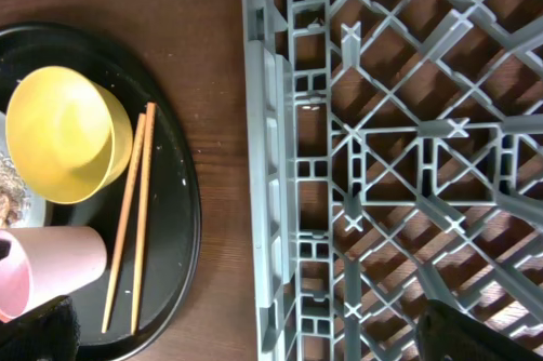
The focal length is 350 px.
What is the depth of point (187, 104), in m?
0.326
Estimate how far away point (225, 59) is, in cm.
31.0
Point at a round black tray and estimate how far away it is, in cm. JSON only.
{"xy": [25, 47], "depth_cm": 36.1}
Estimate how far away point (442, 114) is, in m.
0.254
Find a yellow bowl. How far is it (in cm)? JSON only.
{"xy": [68, 130], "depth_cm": 35.6}
